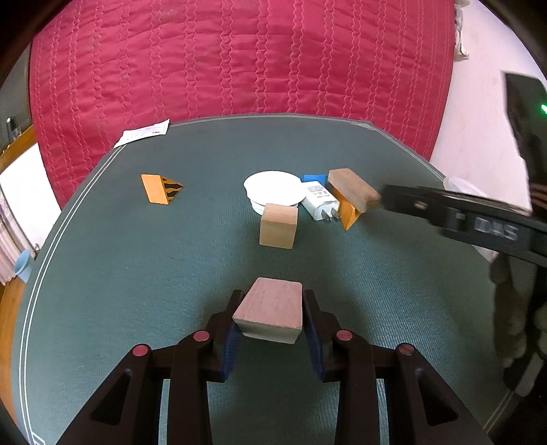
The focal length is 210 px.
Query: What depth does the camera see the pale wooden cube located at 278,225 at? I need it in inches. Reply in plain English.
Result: Seen from the camera, the pale wooden cube located at 278,225 lies at a depth of 6.8 inches.
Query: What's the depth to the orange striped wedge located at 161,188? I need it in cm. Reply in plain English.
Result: The orange striped wedge located at 161,188 has a depth from the camera of 20.4 centimetres.
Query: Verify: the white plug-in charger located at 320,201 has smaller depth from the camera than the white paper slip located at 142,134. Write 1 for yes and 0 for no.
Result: 1
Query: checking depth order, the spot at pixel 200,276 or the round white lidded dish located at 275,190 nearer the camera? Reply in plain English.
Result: Of the round white lidded dish located at 275,190 and the spot at pixel 200,276, the one nearer the lens is the spot at pixel 200,276.
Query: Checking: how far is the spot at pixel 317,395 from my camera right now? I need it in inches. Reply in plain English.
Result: The z-distance from the camera to the spot at pixel 317,395 is 4.1 inches.
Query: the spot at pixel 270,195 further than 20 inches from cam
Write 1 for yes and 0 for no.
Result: 0
